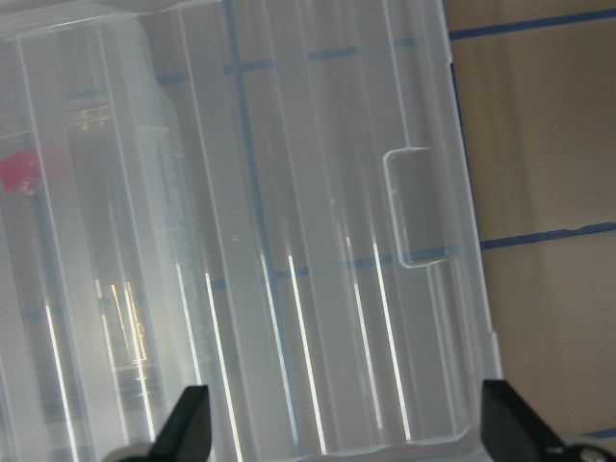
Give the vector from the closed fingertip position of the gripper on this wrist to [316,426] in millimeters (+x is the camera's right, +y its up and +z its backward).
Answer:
(-5, -169, -359)

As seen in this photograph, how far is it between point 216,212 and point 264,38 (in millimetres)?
204

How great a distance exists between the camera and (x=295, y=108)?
1.666ft

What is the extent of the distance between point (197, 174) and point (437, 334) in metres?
0.330

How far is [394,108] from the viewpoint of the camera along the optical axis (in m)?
0.507

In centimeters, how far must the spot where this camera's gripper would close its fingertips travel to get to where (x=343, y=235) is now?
35.7

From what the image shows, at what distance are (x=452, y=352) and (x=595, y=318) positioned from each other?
16.8 cm

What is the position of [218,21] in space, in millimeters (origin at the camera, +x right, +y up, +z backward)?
(-104, 237, -505)

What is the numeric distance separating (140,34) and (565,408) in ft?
2.129

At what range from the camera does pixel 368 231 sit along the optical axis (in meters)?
0.512

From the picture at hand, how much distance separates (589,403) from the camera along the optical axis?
516mm

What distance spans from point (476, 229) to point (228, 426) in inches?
14.39

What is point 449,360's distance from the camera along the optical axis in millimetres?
515

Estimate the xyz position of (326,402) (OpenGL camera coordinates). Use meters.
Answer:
(0.019, -0.199, -0.518)

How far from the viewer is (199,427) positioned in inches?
5.20

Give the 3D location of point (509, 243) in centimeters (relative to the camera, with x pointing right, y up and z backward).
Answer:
(22.7, -1.4, -51.0)

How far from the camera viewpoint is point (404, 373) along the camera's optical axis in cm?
51.6

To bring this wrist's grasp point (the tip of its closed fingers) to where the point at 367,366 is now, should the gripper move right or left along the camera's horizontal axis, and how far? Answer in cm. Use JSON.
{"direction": "right", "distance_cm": 5.4}

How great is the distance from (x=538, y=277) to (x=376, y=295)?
186mm

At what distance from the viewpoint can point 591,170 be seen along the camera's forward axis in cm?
50.6

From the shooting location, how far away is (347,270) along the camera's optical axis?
0.513 metres

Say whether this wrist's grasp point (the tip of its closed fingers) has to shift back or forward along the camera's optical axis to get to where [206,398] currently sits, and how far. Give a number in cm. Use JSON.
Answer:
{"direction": "back", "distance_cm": 1.9}
